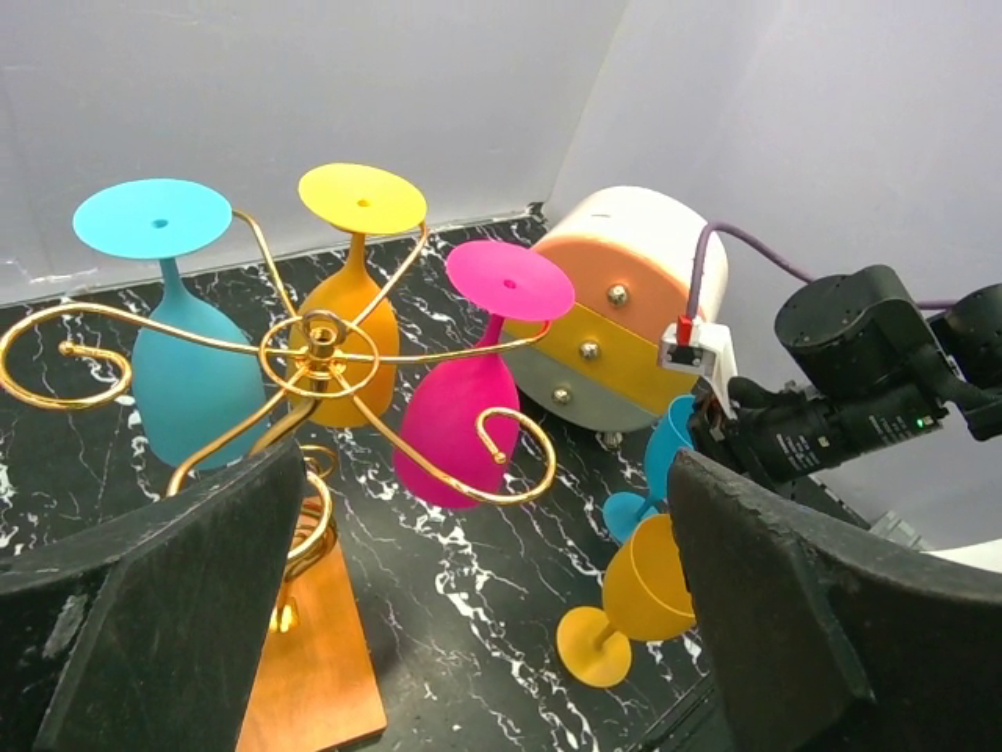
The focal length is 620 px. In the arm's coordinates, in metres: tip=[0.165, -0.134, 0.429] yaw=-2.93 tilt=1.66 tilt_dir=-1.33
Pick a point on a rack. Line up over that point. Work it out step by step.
Rack: pixel (321, 337)
Spot straight below the gripper: below the picture
Offset right in the picture: about -0.055 m
Offset up in the picture: about 0.130 m
Picture right, in the arm's axes = (cos(yaw), sin(yaw)) = (cos(-2.93), sin(-2.93)) = (-0.978, -0.210)
Picture up, in the arm's axes = (-sin(yaw), cos(yaw)) = (0.210, -0.978)
Move = offset right * picture right + offset up * picture up = -0.055 * (-0.978, -0.210) + 0.130 * (0.210, -0.978) = (0.081, -0.116) m
New position = tip + move = (0.165, -0.134) + (0.081, -0.116) = (0.246, -0.250) m
Distance to move = sqrt(0.081^2 + (-0.116)^2) = 0.141 m
Lined up before moving (within 0.02 m)? 0.141 >= 0.02, so no
